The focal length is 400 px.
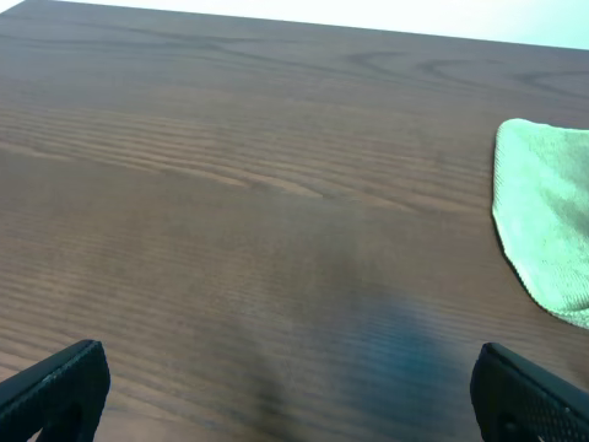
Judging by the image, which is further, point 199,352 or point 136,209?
point 136,209

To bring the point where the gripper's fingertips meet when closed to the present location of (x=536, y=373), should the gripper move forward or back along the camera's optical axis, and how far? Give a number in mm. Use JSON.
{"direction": "back", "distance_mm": 18}

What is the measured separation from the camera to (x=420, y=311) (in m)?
0.251

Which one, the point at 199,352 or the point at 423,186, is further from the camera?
the point at 423,186

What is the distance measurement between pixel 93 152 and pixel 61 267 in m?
0.127

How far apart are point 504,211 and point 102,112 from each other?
1.245ft

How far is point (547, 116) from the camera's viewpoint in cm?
40.9

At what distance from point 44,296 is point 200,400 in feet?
0.415

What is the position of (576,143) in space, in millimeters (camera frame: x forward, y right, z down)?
(361, 254, -70)

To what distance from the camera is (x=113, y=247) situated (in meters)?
0.278

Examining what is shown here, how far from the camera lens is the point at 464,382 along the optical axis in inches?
8.71

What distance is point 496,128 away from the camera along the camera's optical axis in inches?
15.40

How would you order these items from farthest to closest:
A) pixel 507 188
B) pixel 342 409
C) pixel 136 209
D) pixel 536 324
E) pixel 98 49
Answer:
pixel 98 49
pixel 507 188
pixel 136 209
pixel 536 324
pixel 342 409

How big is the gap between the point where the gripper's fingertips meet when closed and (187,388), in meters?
0.143

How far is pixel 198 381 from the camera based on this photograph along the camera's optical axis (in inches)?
8.55

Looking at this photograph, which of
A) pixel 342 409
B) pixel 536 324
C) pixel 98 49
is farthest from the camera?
pixel 98 49

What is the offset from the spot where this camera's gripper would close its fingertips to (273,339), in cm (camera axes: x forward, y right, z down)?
(14.0, -1.0, 3.6)

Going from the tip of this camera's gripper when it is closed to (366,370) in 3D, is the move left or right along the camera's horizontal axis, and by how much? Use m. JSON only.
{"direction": "right", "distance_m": 0.043}

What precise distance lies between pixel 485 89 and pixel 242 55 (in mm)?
283

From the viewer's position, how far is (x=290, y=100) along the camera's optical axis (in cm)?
41.7

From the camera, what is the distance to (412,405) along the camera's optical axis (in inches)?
8.33

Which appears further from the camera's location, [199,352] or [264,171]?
[264,171]

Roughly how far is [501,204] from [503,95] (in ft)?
0.606

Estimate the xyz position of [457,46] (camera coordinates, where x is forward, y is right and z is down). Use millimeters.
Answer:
(517, 210, -226)

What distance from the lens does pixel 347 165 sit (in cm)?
34.6

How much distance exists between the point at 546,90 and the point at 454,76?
0.099 m

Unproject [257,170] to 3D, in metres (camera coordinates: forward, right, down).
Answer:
(0.340, -0.032, -0.043)
